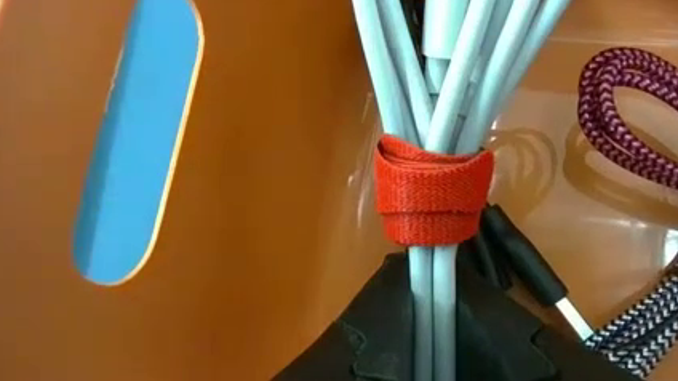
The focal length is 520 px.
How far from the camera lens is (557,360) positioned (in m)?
0.061

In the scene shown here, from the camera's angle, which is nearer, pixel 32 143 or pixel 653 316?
pixel 32 143

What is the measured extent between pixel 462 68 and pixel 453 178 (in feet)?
0.059

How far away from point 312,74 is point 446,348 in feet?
0.314

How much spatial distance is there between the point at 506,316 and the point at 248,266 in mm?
81

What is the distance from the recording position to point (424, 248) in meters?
0.088

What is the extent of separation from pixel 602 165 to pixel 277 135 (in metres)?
0.102

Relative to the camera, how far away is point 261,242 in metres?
0.143

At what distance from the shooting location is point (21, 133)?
0.278 ft

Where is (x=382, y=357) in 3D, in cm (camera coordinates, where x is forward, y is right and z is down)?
(6.3, 0.6, 2.0)

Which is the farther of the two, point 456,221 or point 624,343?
point 624,343

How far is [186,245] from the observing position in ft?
0.388

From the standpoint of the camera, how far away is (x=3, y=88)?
0.082 m

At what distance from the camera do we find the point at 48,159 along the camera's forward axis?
3.51 inches

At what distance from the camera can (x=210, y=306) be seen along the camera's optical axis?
12.8 cm

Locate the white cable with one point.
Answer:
(446, 85)

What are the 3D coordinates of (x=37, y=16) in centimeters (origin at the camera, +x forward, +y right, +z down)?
(8.5, -4.7, -2.7)

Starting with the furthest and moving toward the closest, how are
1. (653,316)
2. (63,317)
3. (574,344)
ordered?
1. (653,316)
2. (63,317)
3. (574,344)
